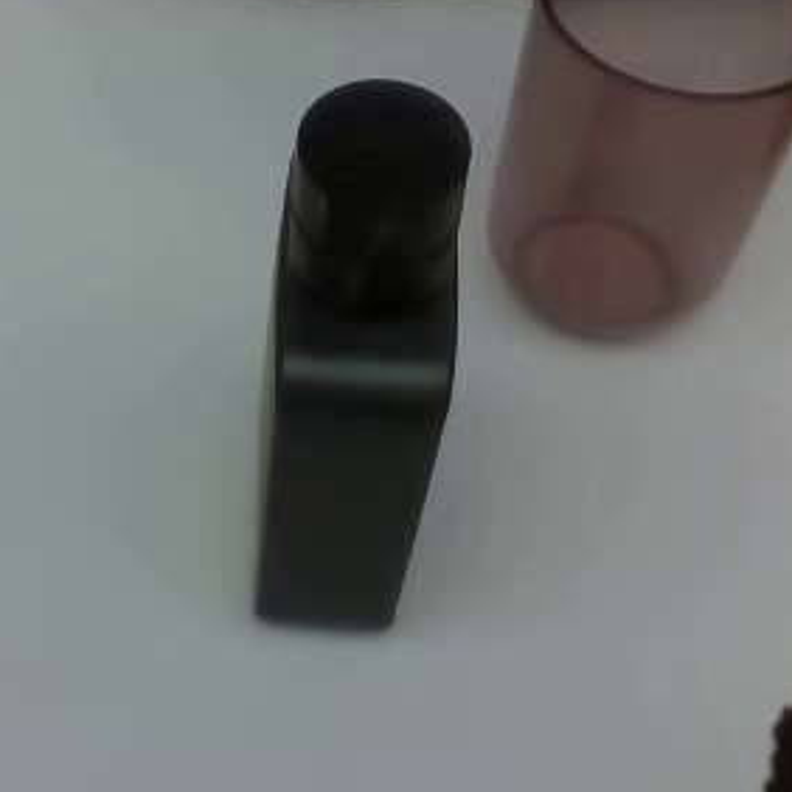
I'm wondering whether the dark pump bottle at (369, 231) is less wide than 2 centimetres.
Nope
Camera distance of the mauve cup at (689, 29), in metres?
0.400 metres
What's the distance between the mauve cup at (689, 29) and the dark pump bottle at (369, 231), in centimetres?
14.5 centimetres
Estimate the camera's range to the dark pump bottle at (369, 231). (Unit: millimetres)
298 millimetres
